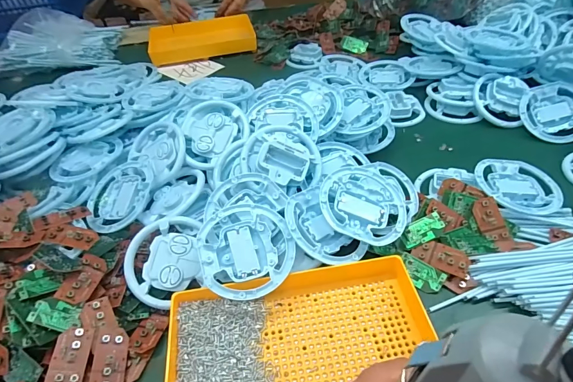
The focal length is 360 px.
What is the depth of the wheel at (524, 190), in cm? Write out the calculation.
Endpoints: (473, 174), (563, 196)
Actual size ≈ 12.1 cm
Size in the image = √((563 − 473)² + (196 − 174)²) = 93 px
Distance = focal length × actual size ÷ size in the image = 360 × 12.1 ÷ 93 = 46.8 cm
